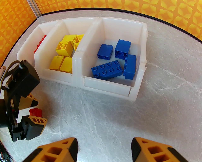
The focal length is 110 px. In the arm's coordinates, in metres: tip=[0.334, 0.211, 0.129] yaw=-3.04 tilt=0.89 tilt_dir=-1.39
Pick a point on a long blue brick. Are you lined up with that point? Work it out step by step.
Long blue brick: at (107, 69)
Where the gripper would land if it went straight down: (109, 134)
Error right in the picture ≈ 0.000 m
Error up in the picture ≈ 0.136 m
Picture right, in the arm's axes = (cos(yaw), sin(yaw)) = (cos(-3.04), sin(-3.04)) = (-0.995, -0.101)
Picture up, in the arm's axes = (-sin(yaw), cos(yaw)) = (0.101, -0.995)
Move = error right · picture right + error up · picture up = 0.000 · (-0.995, -0.101) + 0.136 · (0.101, -0.995) = (0.014, -0.135) m
New position = tip + move = (0.334, 0.211) + (0.014, -0.135) = (0.348, 0.076) m
Distance to move = √(0.014² + (-0.135)²) = 0.136 m
Lined up (within 0.02 m)? 0.136 ≥ 0.02, so no
